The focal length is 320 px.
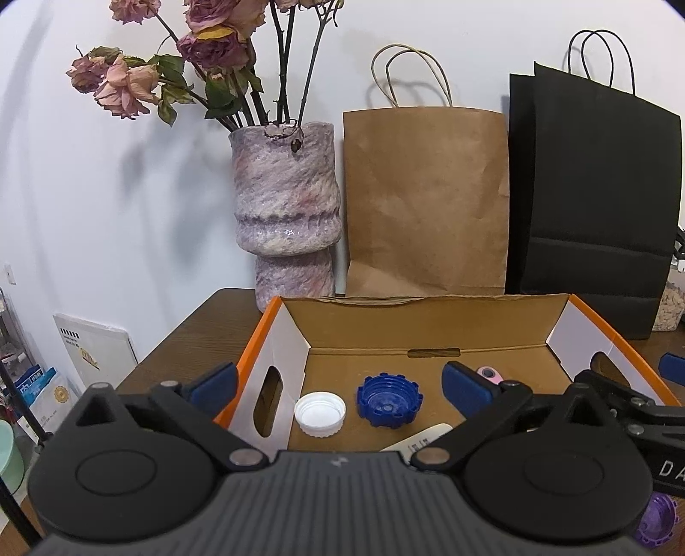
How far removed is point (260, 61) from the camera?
37.6 centimetres

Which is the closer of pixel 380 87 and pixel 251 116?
pixel 251 116

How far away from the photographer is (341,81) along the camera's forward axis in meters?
0.376

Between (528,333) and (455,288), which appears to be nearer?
(528,333)

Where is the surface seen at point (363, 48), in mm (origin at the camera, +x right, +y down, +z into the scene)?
(31, -325, 350)

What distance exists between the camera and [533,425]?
80mm

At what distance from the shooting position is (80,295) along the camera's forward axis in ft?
2.182

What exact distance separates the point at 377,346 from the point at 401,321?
38 millimetres

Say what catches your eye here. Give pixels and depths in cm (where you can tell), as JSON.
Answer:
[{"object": "purple cap", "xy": [654, 521]}, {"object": "blue ridged cap", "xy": [389, 400], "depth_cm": 24.9}, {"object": "marbled vase", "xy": [285, 205], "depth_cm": 33.1}, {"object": "black paper bag", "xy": [594, 187], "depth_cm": 26.8}, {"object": "white cap", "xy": [320, 413], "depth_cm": 24.5}, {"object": "brown paper bag", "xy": [424, 201], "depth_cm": 36.1}]

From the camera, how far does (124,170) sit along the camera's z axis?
0.490 meters

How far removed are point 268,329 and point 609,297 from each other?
0.410 meters

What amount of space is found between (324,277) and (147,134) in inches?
16.70

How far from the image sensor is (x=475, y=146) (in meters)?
0.327

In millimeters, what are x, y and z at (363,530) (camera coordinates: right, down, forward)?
(4, 39, 40)

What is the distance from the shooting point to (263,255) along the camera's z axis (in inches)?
14.22

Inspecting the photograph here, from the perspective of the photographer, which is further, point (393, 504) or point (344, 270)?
point (344, 270)

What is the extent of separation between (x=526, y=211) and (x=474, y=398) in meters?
0.288

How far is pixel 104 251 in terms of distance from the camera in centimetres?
58.1
